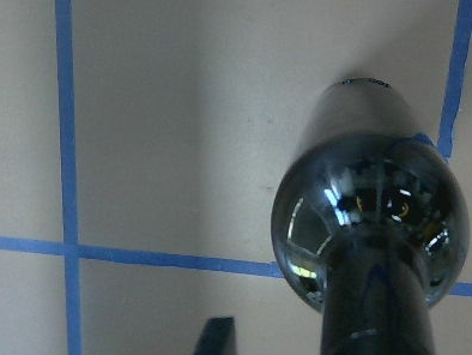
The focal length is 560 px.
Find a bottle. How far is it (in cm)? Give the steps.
Position in the image: (369, 206)
Opposite edges: (273, 250), (466, 250)
Apparent size = 466 - 273 = 193 px
Actual size ≈ 6.8 cm
Distance from the camera = focal length * actual size / apparent size = 560 * 6.8 / 193 = 19.7 cm
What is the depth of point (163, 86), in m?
0.349
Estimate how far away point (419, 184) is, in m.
0.186
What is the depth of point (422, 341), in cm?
13.2
